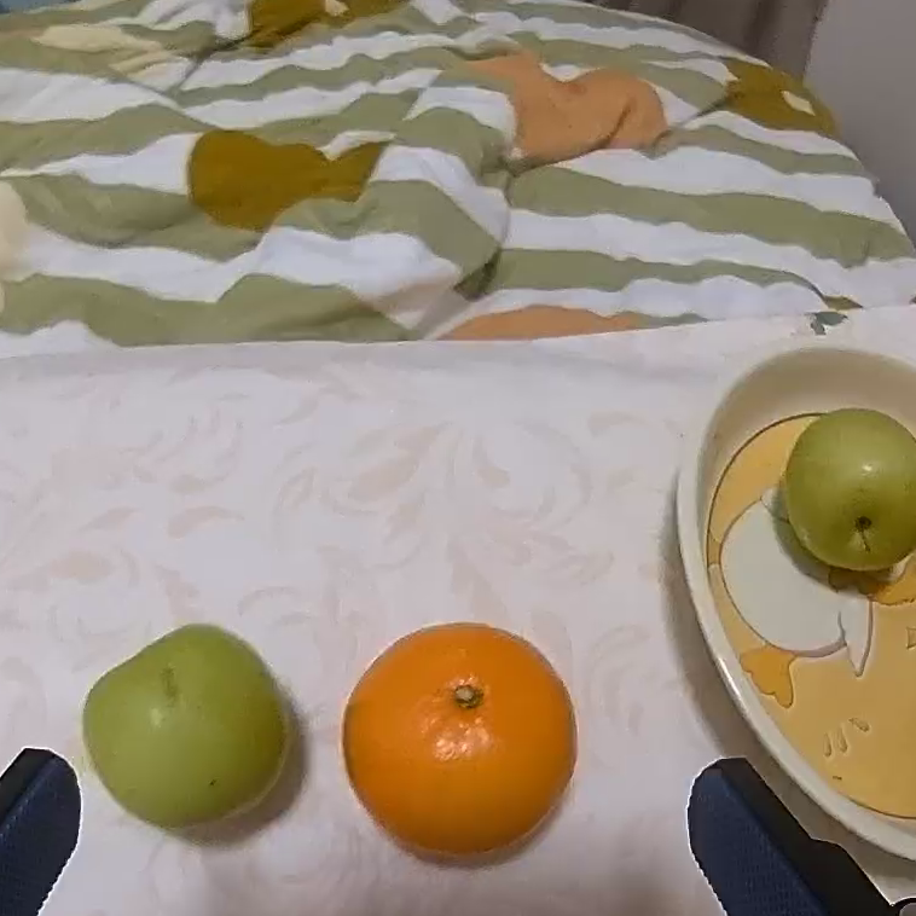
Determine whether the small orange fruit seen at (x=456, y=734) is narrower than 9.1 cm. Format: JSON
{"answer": true}
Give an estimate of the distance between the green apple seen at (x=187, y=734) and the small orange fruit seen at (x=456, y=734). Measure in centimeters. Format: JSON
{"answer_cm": 6.1}
